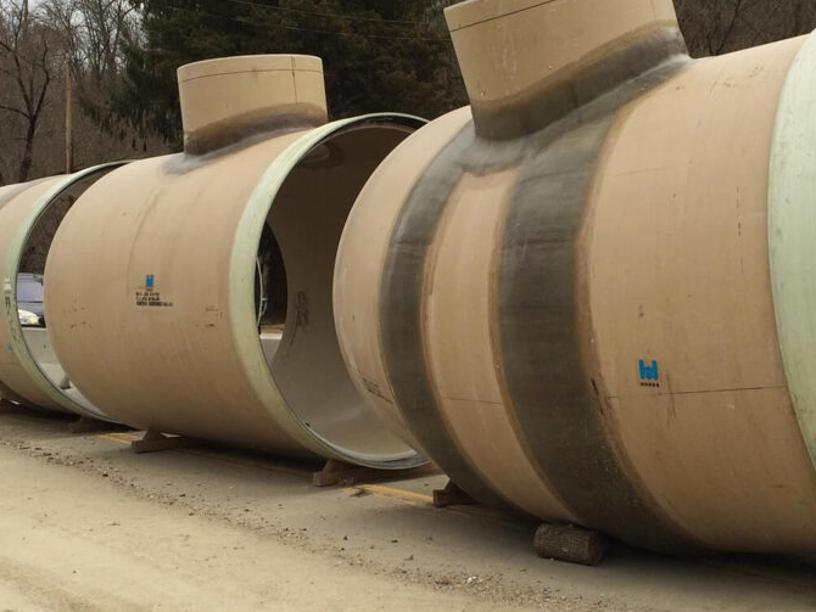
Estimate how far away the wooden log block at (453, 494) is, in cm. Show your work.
Opposite edges: (432, 502), (472, 498)
True size: about 30.6 cm
Apparent size = sqrt((472 - 432)^2 + (502 - 498)^2) = 40 px
Focal length: about 1230 px
Distance from the camera = focal length * true size / apparent size = 1230 * 30.6 / 40 = 941.0 cm
